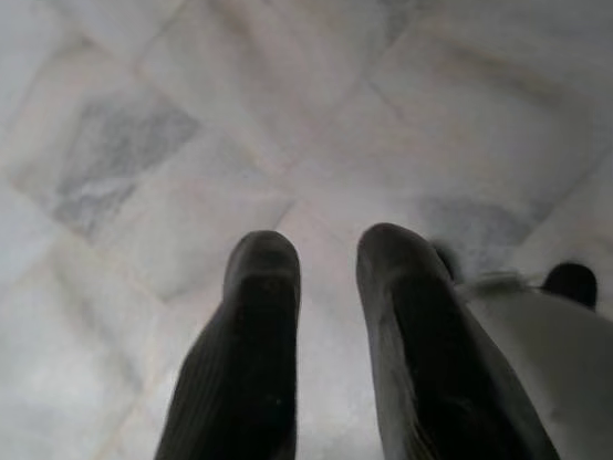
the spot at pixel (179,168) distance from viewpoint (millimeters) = 665
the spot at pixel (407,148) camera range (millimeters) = 643
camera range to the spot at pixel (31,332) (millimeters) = 683
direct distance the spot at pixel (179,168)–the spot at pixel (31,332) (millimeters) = 347
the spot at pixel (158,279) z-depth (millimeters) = 668
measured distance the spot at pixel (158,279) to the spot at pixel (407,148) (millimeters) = 414
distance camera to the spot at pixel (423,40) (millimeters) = 643
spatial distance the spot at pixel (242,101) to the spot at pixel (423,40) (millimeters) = 274
